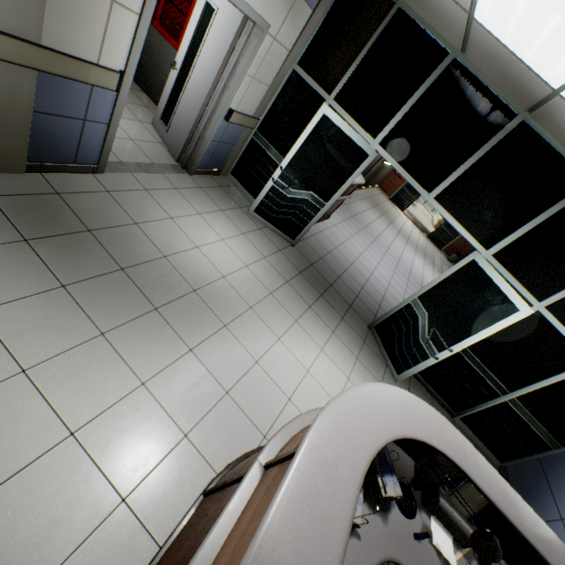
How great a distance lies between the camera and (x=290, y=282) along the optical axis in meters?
4.26

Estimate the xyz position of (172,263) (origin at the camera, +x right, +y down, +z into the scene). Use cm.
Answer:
(-119, -21, 307)

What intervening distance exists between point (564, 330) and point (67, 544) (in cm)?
529

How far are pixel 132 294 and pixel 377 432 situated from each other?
2238 mm

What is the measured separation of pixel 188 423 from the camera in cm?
216

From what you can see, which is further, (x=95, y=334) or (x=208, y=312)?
(x=208, y=312)

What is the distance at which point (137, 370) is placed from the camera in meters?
2.17

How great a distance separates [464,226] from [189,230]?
3655mm

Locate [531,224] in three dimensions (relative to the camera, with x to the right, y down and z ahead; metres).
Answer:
(3.07, -0.71, 3.48)

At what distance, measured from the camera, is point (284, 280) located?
4.21 m

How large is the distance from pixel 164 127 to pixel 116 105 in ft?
6.09

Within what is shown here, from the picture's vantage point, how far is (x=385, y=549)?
162 centimetres

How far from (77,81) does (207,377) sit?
2723 mm

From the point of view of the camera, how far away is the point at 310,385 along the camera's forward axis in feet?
10.5

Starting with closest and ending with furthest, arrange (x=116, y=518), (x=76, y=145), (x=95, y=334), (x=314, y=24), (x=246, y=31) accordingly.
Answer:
(x=116, y=518), (x=95, y=334), (x=76, y=145), (x=246, y=31), (x=314, y=24)

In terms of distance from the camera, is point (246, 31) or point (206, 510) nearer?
point (206, 510)

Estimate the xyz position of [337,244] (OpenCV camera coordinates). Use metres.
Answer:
(1.27, -0.86, 6.49)

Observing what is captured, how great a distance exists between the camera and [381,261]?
776cm

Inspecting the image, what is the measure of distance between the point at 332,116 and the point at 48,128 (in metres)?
3.17

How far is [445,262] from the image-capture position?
1420cm

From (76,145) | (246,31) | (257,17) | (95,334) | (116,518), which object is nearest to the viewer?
(116,518)

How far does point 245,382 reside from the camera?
2.69 m

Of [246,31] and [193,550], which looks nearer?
[193,550]
